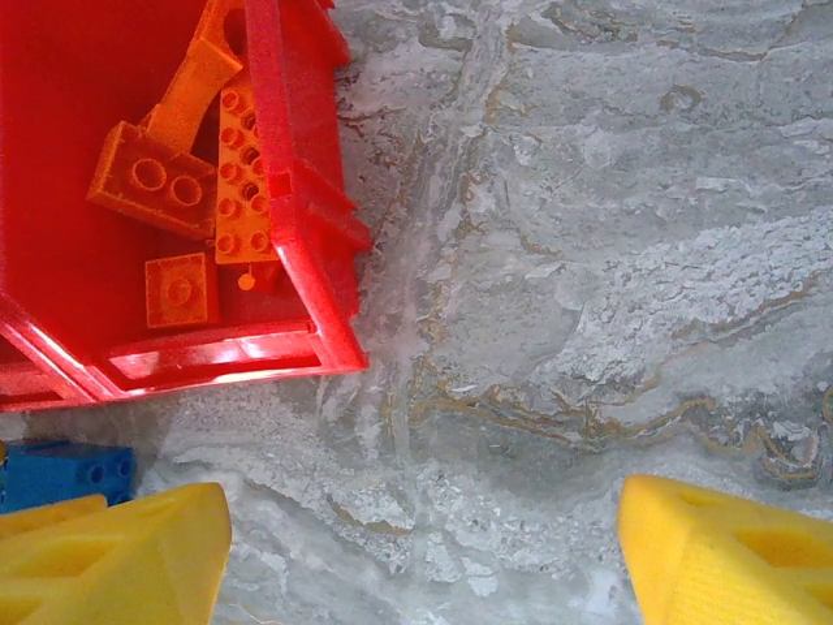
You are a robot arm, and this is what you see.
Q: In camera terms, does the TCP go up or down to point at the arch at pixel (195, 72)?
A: Up.
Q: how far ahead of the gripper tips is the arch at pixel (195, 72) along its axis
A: 173 millimeters.
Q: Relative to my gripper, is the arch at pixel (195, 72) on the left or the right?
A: Left.
